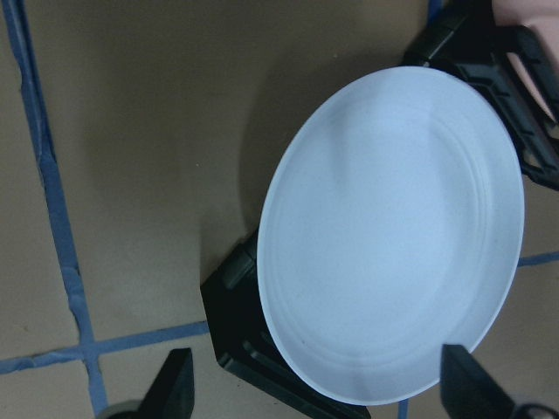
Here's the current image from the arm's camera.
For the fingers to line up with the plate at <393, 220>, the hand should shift 6.4 cm to the right.
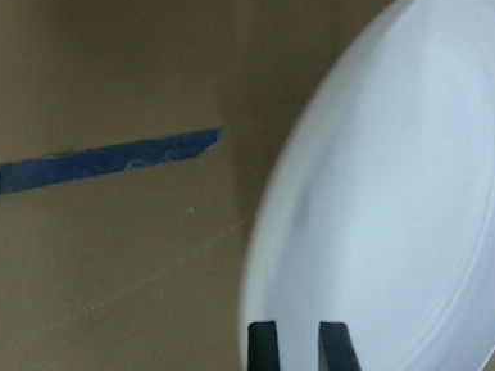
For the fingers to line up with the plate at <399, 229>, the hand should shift 5.2 cm to the right.
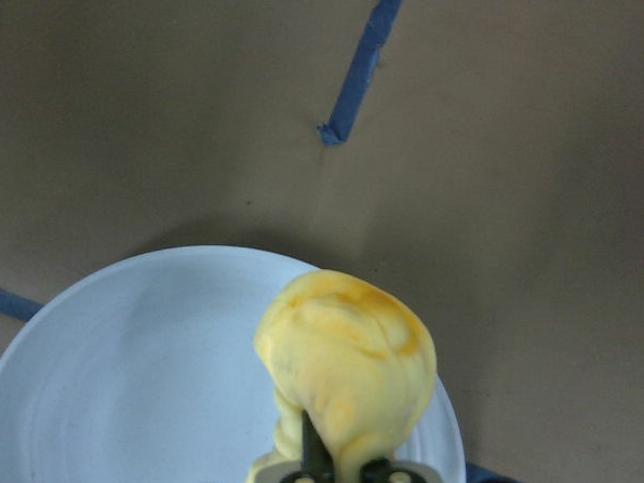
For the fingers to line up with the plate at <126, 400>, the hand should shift 8.9 cm to the left.
